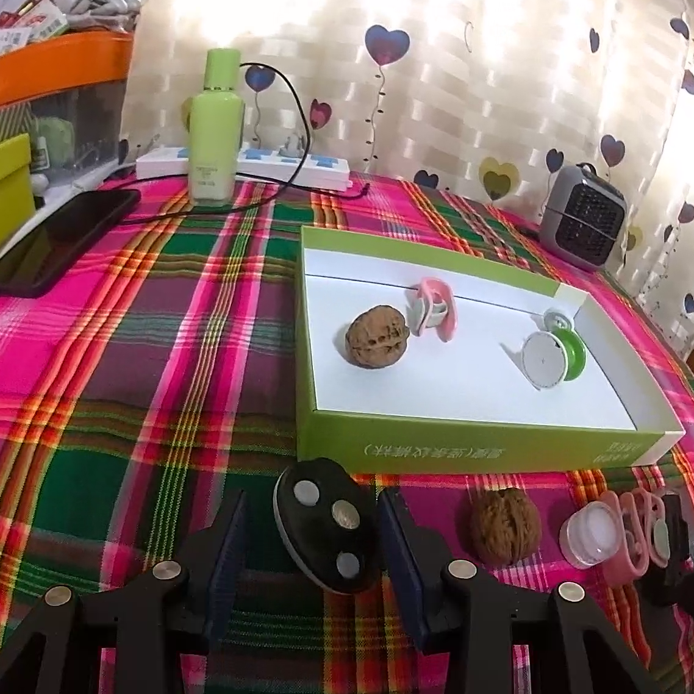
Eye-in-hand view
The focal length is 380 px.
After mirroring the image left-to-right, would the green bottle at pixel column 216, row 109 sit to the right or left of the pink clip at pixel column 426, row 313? Right.
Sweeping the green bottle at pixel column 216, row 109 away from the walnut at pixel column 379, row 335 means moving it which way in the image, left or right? Left.
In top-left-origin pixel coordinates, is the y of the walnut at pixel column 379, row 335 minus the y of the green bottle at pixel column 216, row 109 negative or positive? Positive.
